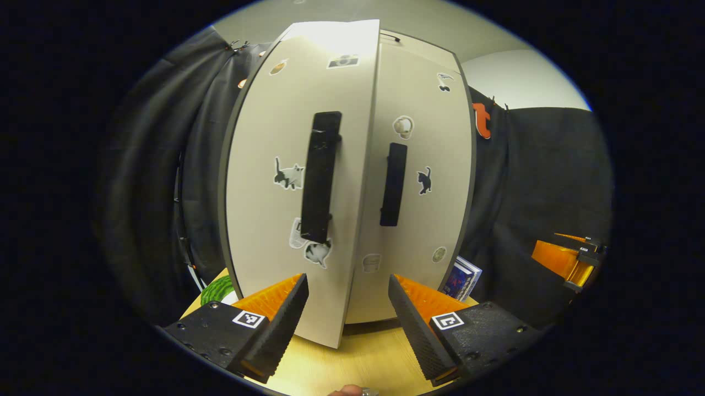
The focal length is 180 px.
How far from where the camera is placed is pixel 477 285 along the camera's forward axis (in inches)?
26.11

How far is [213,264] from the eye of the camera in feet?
1.895

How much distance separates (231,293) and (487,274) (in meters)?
1.119

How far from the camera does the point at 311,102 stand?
0.560 feet

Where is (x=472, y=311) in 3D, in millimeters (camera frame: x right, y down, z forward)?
(67, 69, 60)

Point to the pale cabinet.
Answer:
(418, 231)

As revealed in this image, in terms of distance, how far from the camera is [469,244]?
670mm

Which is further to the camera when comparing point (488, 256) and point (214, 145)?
point (488, 256)

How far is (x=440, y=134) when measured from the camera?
20.6cm

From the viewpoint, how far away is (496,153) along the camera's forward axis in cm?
59.6

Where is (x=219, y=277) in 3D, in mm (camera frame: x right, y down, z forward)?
(-583, 384, 540)

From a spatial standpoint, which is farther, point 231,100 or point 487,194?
point 487,194

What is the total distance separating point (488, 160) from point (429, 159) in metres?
0.680

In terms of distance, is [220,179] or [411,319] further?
[220,179]

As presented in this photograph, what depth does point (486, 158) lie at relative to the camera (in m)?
0.613

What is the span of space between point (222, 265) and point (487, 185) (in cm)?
129.9

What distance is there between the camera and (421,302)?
0.303ft

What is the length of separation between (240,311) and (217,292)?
0.486 m
